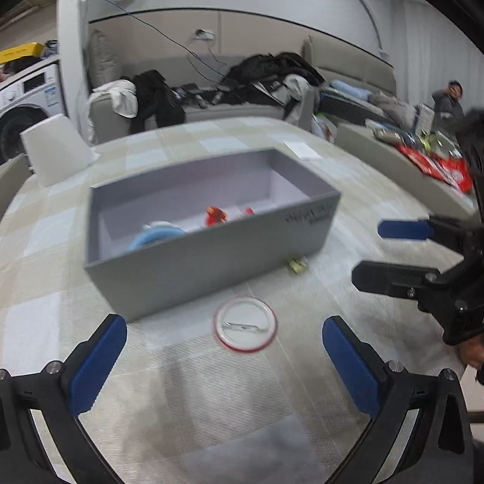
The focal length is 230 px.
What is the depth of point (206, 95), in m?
1.079
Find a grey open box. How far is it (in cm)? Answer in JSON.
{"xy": [208, 261], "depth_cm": 14.3}
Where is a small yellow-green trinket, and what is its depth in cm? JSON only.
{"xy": [298, 265], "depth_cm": 18.3}
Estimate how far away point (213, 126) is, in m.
0.485
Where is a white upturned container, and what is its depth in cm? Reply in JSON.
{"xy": [54, 149], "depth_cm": 29.2}
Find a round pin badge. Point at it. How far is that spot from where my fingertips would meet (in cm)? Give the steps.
Where the fingertips would meet: pixel (222, 314), depth ~ 13.1 cm
Round pin badge: pixel (245, 324), depth ~ 15.0 cm
Ahead = object depth - fingertip depth = 15.0 - 13.1 = 1.9 cm
Right of the fingertips ~ 1.6 cm
Down from the fingertips ~ 1.3 cm
Straight-line distance = sqrt(ahead**2 + right**2 + down**2) = sqrt(1.9**2 + 1.6**2 + 1.3**2) = 2.8 cm
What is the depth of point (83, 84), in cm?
82.0
